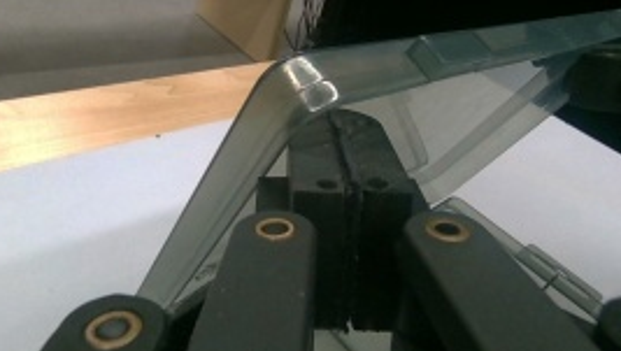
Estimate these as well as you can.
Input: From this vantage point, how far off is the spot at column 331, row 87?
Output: About 9.3 cm from the camera.
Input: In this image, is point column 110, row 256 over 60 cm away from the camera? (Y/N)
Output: N
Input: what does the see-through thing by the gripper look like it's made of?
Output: clear plastic
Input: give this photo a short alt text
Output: a black robot gripper up against a transparent object over a white surface.
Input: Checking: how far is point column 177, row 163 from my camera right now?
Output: Close to 31.5 cm.
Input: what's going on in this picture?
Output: a dark gripper with brass-coloured rings at its joints is right by a clear, angular object, with a white surface and a light wooden edge behind it.
